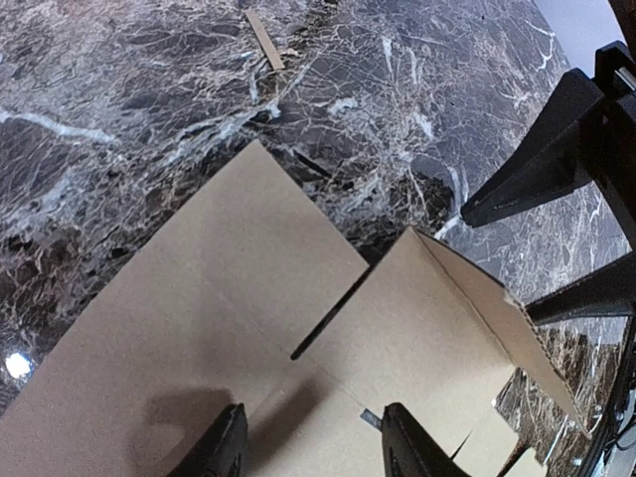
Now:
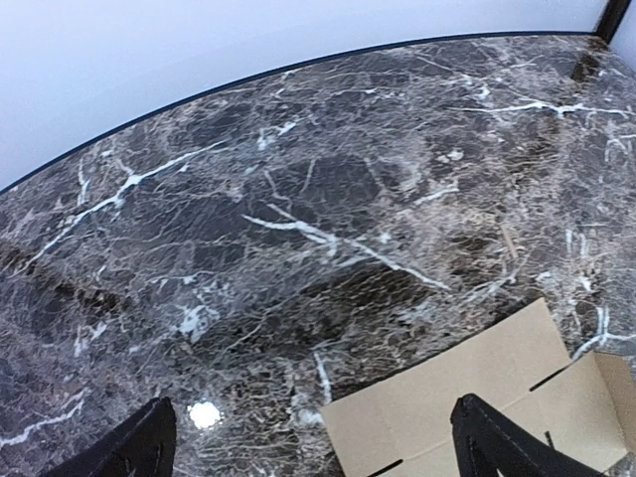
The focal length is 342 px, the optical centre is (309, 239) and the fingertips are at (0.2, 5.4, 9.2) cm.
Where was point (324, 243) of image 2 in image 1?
out of view
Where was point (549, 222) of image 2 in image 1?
[348, 19]
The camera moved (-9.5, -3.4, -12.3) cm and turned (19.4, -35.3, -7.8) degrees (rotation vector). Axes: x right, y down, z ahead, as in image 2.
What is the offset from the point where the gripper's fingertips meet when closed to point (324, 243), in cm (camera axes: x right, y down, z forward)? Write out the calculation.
Same point in image 1: out of view, so can't triangulate
Estimated depth: about 25.9 cm
Right of the camera = (x - centre x) * depth / focal length = (324 - 309) * 25.9 / 342 = 1.1 cm
Down from the camera = (y - centre y) * depth / focal length = (243 - 239) * 25.9 / 342 = 0.3 cm
Offset = (right, down, depth) - fingertips = (1.1, 0.3, 25.9) - (0.2, 5.4, 9.2) = (0.9, -5.1, 16.7) cm
Between the fingers? no
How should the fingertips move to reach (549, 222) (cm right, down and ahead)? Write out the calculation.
Same point in image 1: (348, 19)
Lens distortion: too large to triangulate
Estimated depth: about 24.7 cm
Right of the camera: about 20.9 cm
Down from the camera: about -1.6 cm
Offset = (right, down, depth) - fingertips = (20.9, -1.6, 24.7) - (0.2, 5.4, 9.2) = (20.7, -7.0, 15.5) cm
Between the fingers? no
